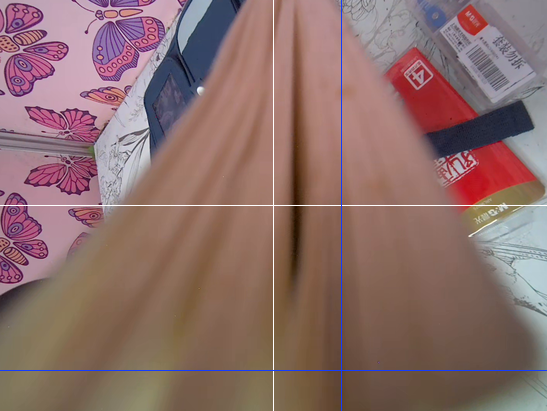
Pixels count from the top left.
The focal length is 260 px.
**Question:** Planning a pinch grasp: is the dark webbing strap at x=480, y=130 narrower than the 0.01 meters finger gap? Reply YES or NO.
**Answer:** NO

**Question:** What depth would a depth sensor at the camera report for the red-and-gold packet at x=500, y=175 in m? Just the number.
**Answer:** 0.212

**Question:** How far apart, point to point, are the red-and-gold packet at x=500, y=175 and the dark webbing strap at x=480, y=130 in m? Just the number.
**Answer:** 0.038

